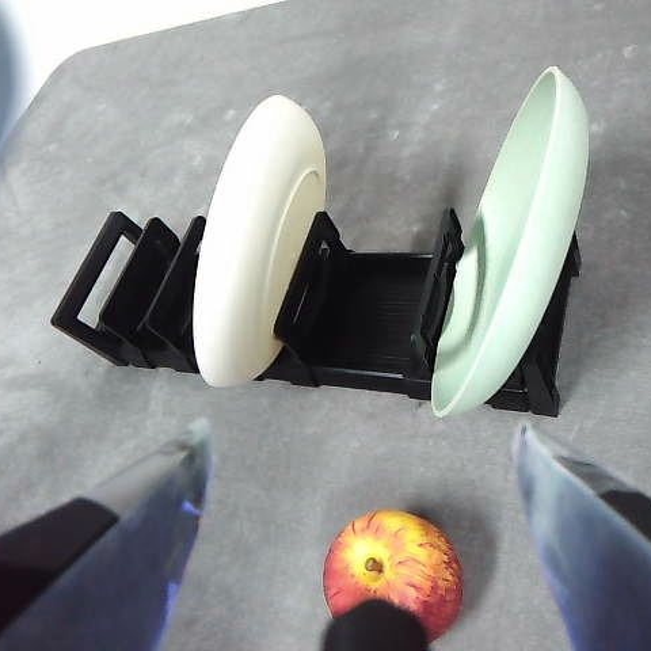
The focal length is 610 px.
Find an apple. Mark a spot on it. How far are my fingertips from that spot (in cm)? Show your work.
Where the fingertips would meet: pixel (365, 441), depth ≈ 13.4 cm
Apple: pixel (392, 564), depth ≈ 31.6 cm
Ahead = object depth - fingertip depth = 31.6 - 13.4 = 18.2 cm
Right of the fingertips ≈ 1.4 cm
Down from the fingertips ≈ 9.9 cm
Total distance = sqrt(ahead^2 + right^2 + down^2) = sqrt(18.2^2 + 1.4^2 + 9.9^2) = 20.8 cm
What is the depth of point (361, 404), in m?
0.447
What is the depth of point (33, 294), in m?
0.675
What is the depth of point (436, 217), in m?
0.512
